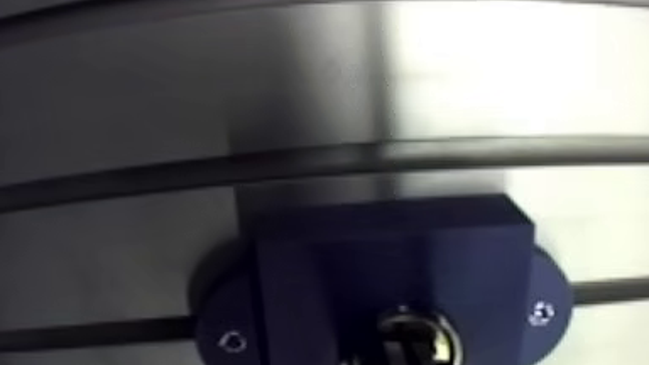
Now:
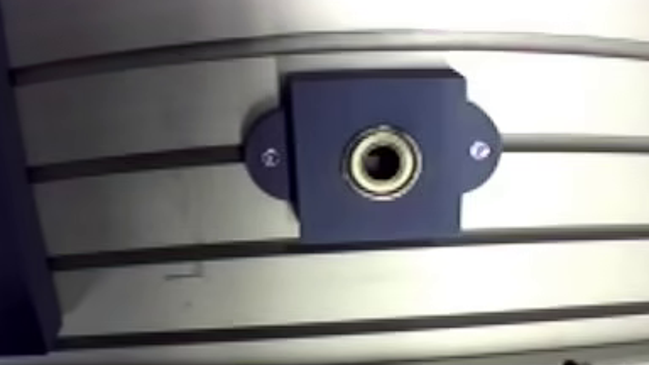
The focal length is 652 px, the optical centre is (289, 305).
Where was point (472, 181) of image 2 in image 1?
[532, 355]
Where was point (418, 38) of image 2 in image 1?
[451, 149]
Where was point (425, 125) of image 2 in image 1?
[464, 295]
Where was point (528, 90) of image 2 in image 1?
[605, 219]
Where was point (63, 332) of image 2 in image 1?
out of view
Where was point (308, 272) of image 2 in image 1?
out of view
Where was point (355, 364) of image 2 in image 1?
out of view
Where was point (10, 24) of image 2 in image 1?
out of view
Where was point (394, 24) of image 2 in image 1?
[416, 131]
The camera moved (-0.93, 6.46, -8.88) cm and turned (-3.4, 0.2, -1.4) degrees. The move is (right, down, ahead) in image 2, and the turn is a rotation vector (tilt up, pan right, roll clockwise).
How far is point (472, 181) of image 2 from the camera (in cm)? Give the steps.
Same point in image 1: (532, 355)
Lens distortion: too large to triangulate
Depth ≈ 29.3 cm
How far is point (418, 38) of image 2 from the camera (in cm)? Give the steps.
Same point in image 1: (451, 149)
Lens distortion: too large to triangulate
Depth ≈ 27.2 cm
